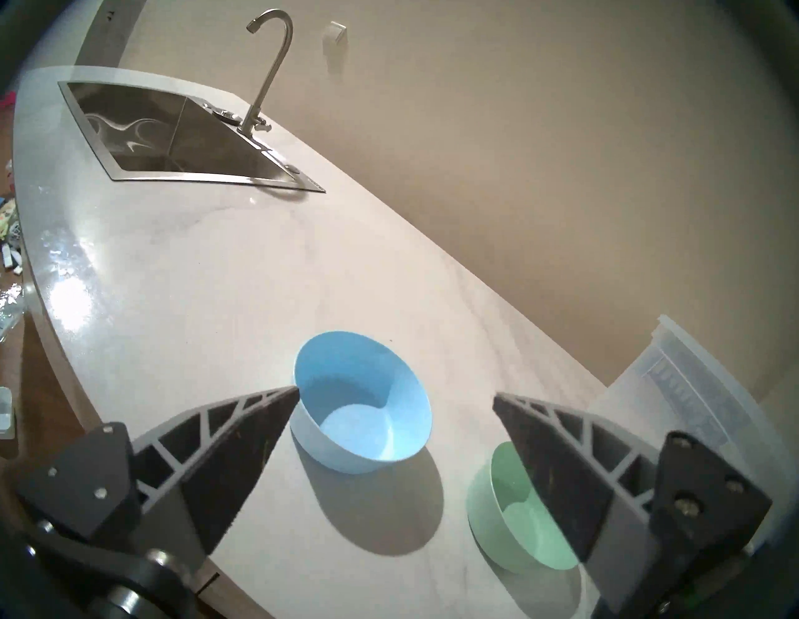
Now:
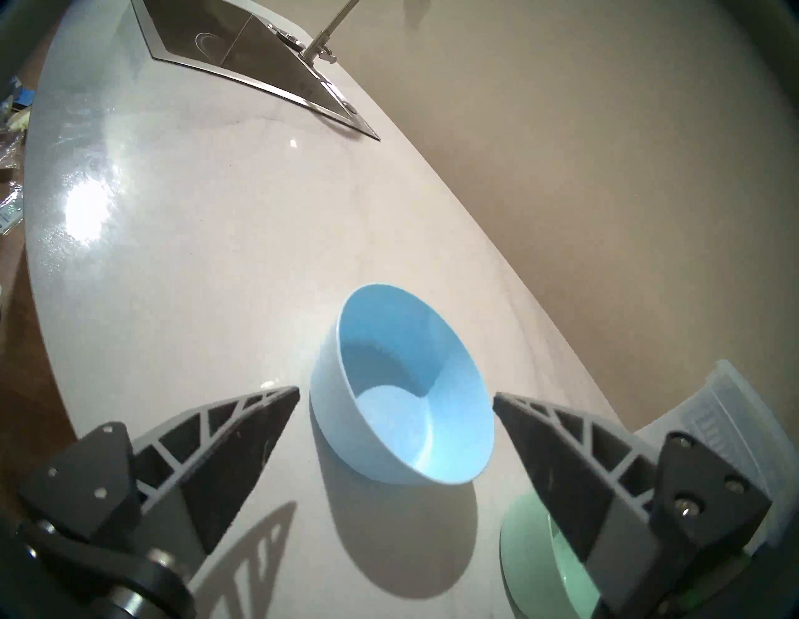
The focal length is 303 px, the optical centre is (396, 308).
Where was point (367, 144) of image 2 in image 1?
[313, 200]
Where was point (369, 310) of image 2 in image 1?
[321, 351]
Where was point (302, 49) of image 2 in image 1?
[239, 122]
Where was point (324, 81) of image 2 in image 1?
[264, 150]
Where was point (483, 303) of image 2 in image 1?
[440, 314]
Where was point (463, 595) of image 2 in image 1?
[436, 552]
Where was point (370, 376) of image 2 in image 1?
[331, 402]
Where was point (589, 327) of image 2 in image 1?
[560, 307]
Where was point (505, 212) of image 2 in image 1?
[458, 222]
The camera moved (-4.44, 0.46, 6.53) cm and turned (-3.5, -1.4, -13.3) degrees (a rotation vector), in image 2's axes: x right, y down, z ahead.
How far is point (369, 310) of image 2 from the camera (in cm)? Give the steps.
Same point in image 1: (321, 351)
Lens distortion: small
Without the rotation = (321, 351) rotated by (3.5, 1.4, 13.3) degrees = (323, 315)
Parallax in x = 323 − 369 = -46 px
Pixels from centre = 323 − 396 = -73 px
Depth = (focal length × move right − pixels from centre × move ahead) ÷ parallax = (303 × (-4.44) − (-73) × 6.53) ÷ (-46) = (-1345.32 − (-476.69)) ÷ (-46) = -868.63 ÷ (-46) = 18.9 cm
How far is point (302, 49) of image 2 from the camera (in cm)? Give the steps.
Same point in image 1: (239, 122)
Lens distortion: too large to triangulate
Depth by eye ≈ 62.2 cm
